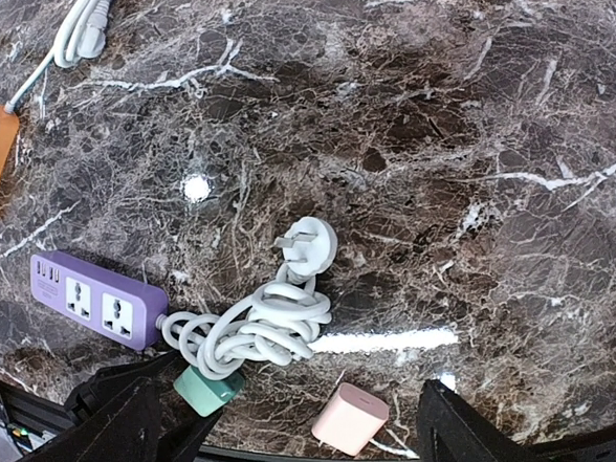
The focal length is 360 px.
**Which of the pink adapter or the purple power strip could be slid left, as the camera sees it, without getting any closer to the other?**
the purple power strip

**A hand reaching in from which edge of the photo is more likely to knock the purple power strip, left or right?**
left

**Numbering the items starting from the image's right edge, which gets number 1, the pink adapter or the green plug?**
the pink adapter

**If you covered the right half of this photo with your hand, would most of the green plug still be visible?**
yes

